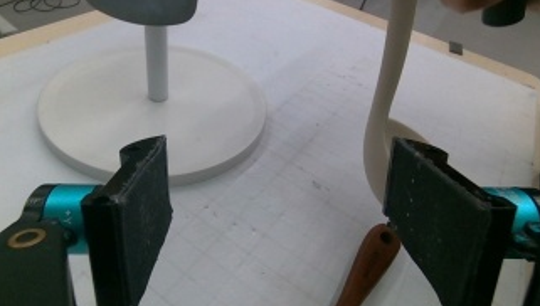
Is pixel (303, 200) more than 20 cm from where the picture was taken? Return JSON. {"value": true}
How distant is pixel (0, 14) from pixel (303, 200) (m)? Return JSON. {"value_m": 1.943}
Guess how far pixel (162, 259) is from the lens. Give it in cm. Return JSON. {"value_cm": 23.5}
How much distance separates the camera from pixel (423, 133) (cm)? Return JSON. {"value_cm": 40.0}
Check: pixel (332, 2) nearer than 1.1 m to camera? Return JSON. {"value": true}
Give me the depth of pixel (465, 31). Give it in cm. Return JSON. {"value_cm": 261.2}
